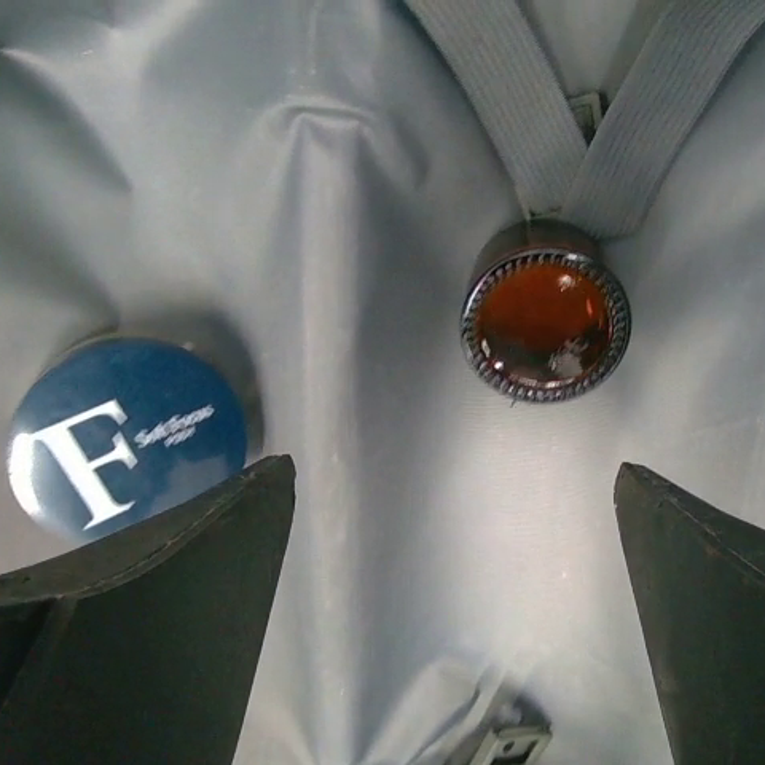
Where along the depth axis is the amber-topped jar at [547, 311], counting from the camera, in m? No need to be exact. ~0.17 m
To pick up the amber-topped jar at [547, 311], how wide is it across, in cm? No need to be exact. ~4 cm
